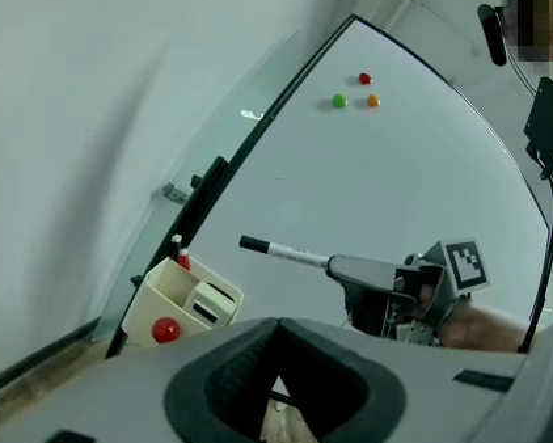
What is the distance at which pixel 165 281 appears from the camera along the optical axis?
0.245 m

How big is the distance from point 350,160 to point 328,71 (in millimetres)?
208

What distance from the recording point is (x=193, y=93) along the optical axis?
0.722 metres

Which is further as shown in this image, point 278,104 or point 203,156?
point 203,156

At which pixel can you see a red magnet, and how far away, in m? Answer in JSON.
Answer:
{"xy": [165, 330], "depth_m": 0.182}

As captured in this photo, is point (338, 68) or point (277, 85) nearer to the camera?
point (338, 68)

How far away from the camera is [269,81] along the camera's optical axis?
1116mm

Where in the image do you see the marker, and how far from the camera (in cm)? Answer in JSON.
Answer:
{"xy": [288, 252], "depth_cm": 24.0}

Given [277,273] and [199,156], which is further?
[199,156]

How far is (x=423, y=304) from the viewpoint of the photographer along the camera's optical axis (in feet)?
0.579

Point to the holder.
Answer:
(180, 298)

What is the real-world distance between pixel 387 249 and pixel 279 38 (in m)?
1.441

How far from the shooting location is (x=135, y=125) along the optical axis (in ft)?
1.797

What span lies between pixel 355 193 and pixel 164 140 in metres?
0.802

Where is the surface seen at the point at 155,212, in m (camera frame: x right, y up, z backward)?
(-0.619, 0.043, -0.916)

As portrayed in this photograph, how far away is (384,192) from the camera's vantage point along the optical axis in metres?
0.344

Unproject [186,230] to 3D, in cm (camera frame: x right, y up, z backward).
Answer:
(-14.5, -1.4, -30.3)

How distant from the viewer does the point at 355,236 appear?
33.3 centimetres

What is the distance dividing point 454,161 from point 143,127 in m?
0.945

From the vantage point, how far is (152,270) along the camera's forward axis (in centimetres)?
22.0
